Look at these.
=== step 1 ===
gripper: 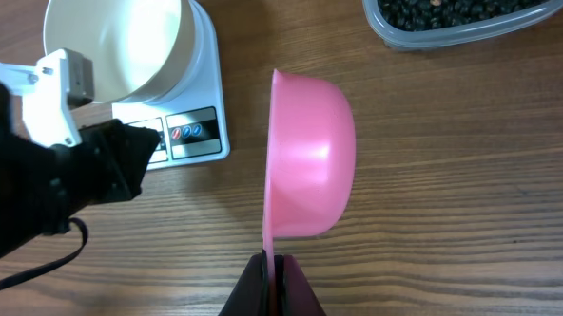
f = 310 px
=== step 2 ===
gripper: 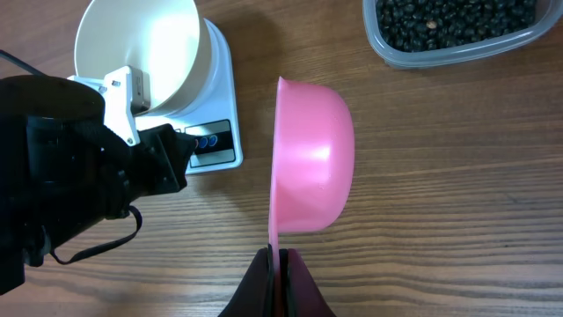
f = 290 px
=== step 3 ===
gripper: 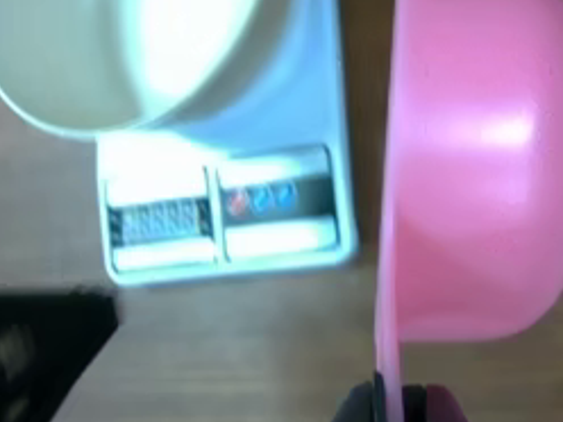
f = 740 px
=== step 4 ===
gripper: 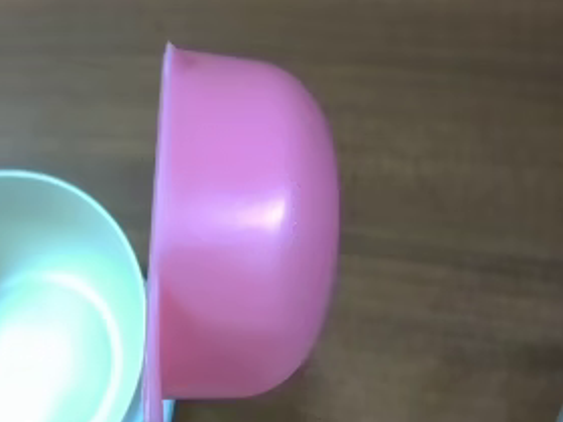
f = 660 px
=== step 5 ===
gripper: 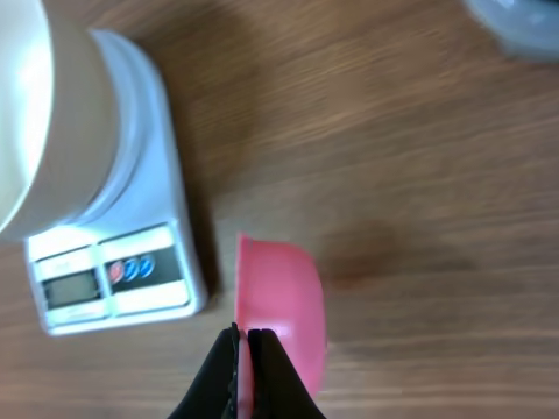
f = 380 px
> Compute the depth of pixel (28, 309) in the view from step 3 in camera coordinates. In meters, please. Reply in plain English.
Relative to the camera, pixel (28, 309) in the view from step 3 sits at a depth of 0.277 metres.
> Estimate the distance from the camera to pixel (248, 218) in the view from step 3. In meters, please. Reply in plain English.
The camera's distance to pixel (248, 218) in the view from step 3 comes out to 0.404 metres.
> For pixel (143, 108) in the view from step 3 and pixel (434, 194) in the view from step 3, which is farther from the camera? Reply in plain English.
Measured from the camera, the farther of pixel (143, 108) in the view from step 3 and pixel (434, 194) in the view from step 3 is pixel (143, 108) in the view from step 3.
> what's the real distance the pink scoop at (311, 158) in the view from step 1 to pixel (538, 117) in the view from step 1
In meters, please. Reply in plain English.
The Euclidean distance from the pink scoop at (311, 158) in the view from step 1 to pixel (538, 117) in the view from step 1 measures 0.319 metres.
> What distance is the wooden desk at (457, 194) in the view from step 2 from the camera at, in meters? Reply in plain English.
The wooden desk at (457, 194) in the view from step 2 lies at roughly 0.310 metres from the camera.
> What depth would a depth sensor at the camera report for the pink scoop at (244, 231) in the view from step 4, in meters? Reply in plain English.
In camera coordinates, the pink scoop at (244, 231) in the view from step 4 has a depth of 0.094 metres.
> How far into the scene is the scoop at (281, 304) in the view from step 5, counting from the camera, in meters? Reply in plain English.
The scene depth at the scoop at (281, 304) in the view from step 5 is 0.137 metres.
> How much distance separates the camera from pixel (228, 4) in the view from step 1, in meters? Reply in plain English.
The distance from the camera to pixel (228, 4) in the view from step 1 is 0.385 metres.
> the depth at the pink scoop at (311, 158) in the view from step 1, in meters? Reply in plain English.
The pink scoop at (311, 158) in the view from step 1 lies at roughly 0.095 metres from the camera.
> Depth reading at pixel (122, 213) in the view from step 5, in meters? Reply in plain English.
The camera sees pixel (122, 213) in the view from step 5 at a depth of 0.250 metres.
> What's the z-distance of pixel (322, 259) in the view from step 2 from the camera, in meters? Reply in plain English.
The distance between the lens and pixel (322, 259) in the view from step 2 is 0.345 metres.
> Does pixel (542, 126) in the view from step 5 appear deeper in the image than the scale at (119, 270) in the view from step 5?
No.
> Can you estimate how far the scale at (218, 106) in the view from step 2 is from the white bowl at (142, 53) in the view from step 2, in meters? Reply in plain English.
The distance separating the white bowl at (142, 53) in the view from step 2 and the scale at (218, 106) in the view from step 2 is roughly 0.132 metres.
